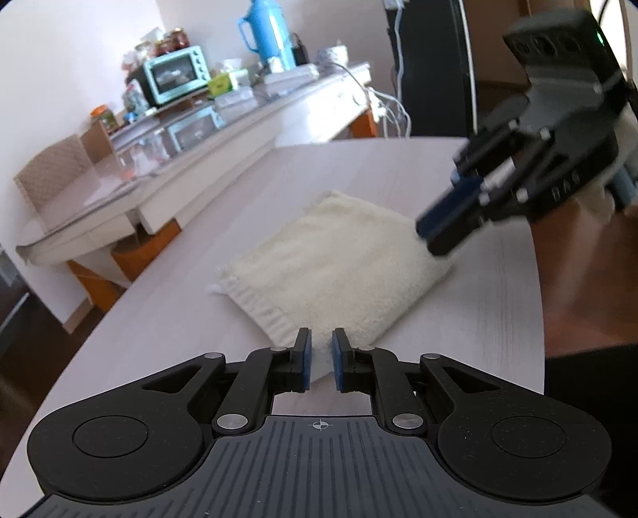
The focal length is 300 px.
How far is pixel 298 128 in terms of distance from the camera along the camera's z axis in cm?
57.5

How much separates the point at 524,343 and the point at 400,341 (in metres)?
0.080

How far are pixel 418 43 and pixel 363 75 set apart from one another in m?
0.286

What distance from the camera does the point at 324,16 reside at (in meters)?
1.087

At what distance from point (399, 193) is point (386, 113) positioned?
3.098 feet

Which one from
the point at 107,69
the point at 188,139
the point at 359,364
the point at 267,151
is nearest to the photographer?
the point at 359,364

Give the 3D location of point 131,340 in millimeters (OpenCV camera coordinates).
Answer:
(-176, 73, 233)

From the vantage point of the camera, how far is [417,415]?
0.198 ft

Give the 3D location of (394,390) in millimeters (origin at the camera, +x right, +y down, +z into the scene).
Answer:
(21, 36, 76)

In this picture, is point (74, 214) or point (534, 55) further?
point (74, 214)

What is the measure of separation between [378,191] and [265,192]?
155 millimetres

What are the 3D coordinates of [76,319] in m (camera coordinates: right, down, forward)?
(-1.500, 0.353, 1.367)

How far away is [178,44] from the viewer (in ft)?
4.439

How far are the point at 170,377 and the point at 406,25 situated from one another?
1.212 m

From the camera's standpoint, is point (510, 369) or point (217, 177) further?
point (217, 177)

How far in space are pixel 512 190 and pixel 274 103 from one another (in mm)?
454

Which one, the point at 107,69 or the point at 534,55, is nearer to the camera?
the point at 534,55

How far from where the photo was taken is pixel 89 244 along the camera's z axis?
300 mm

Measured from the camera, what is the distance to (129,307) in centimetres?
27.2

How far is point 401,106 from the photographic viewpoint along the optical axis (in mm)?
965

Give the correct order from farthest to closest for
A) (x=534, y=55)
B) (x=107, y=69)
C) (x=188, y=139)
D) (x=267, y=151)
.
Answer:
1. (x=107, y=69)
2. (x=267, y=151)
3. (x=188, y=139)
4. (x=534, y=55)

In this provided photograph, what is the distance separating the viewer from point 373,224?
24.8cm

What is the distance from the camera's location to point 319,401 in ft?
0.514
